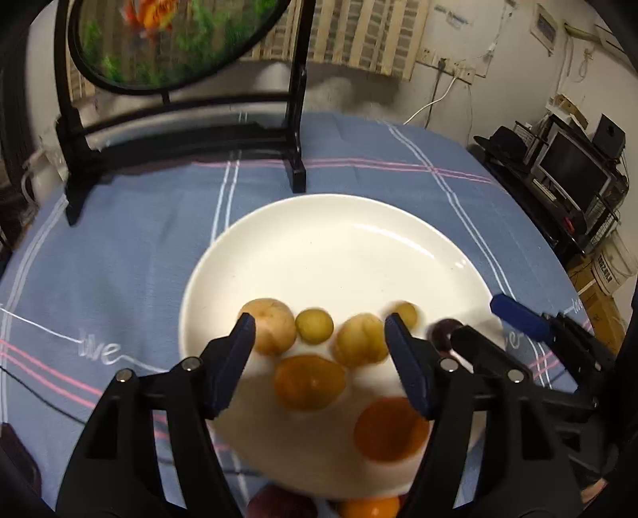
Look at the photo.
> Compare the depth of the orange fruit at x=309, y=381 and the spot at x=146, y=265; which is closer to the camera?
The orange fruit at x=309, y=381.
> How far is the spot at x=475, y=141 beyond the tan plum at x=361, y=339 as seen from the camera (centimeters)? Roughly is fine.
80 cm.
> How far is the larger pale fruit at x=268, y=326 from me, looking through this camera (centimeters)? Roughly is fine.
14 cm.
> Which is more close to camera, the spot at x=182, y=134 or the spot at x=282, y=287?
The spot at x=282, y=287.
> Could you estimate how far the spot at x=439, y=217 is from the camera (centimeters)? Roughly is fine.
29 cm.
> What depth does the camera see the spot at x=296, y=251 at (centimeters)? Roughly is fine.
22 cm.
> Camera distance of the spot at x=355, y=121 (centimeters)? Roughly is fine.
45 cm.
